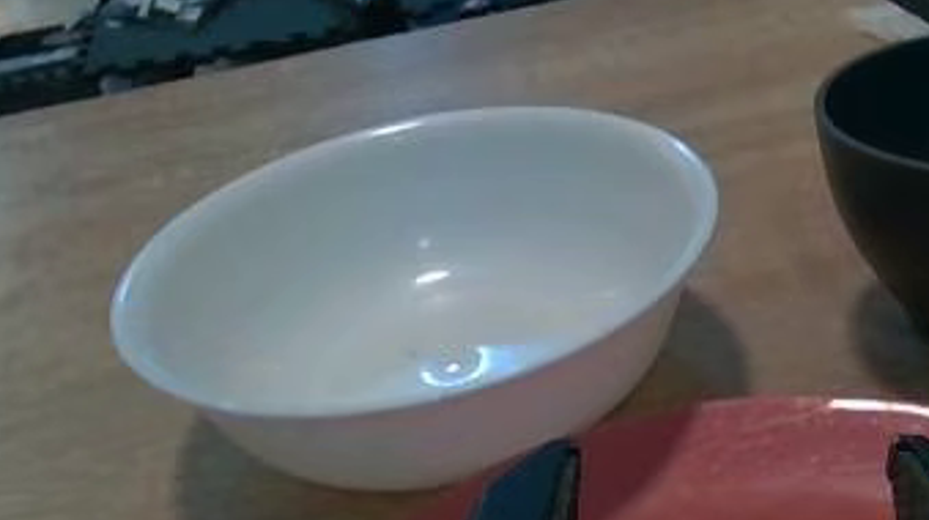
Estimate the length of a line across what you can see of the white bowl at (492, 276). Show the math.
True size ≈ 13.8 cm
Edges: (157, 388), (716, 202)
Size in the image = √((716 - 157)² + (388 - 202)²) = 589 px
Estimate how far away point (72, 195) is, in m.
0.48
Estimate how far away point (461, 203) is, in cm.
34.5
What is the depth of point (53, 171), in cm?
50.3
